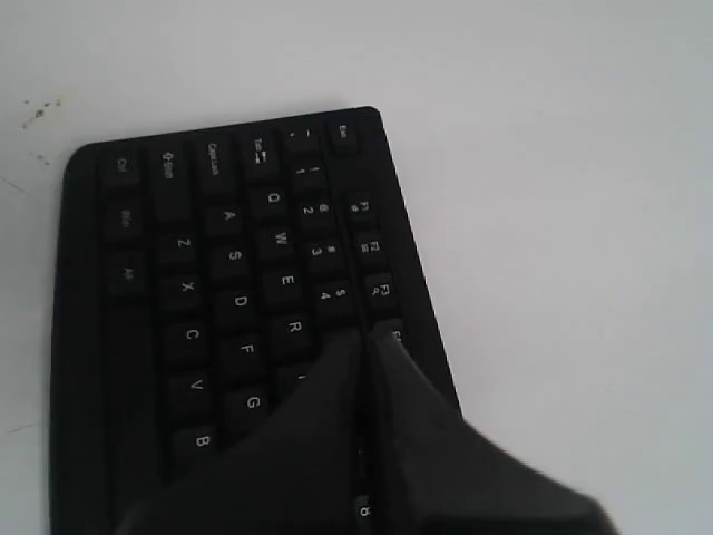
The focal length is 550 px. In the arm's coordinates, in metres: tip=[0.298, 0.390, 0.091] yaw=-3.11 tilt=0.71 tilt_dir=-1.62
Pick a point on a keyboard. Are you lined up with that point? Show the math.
Keyboard: at (224, 247)
Spot straight below the gripper: (333, 420)
Offset right in the picture ≈ -0.047 m
Offset up in the picture ≈ 0.065 m
Picture right, in the arm's axes = (cos(yaw), sin(yaw)) = (cos(-3.11), sin(-3.11)) = (-1.000, -0.032)
Picture up, in the arm's axes = (-sin(yaw), cos(yaw)) = (0.032, -1.000)
Move = offset right * picture right + offset up * picture up = -0.047 * (-1.000, -0.032) + 0.065 * (0.032, -1.000) = (0.049, -0.063) m
New position = tip + move = (0.298, 0.390) + (0.049, -0.063) = (0.347, 0.327) m
Length of the move = sqrt(0.049^2 + (-0.063)^2) = 0.080 m
Lined up (within 0.02 m)? 0.080 >= 0.02, so no
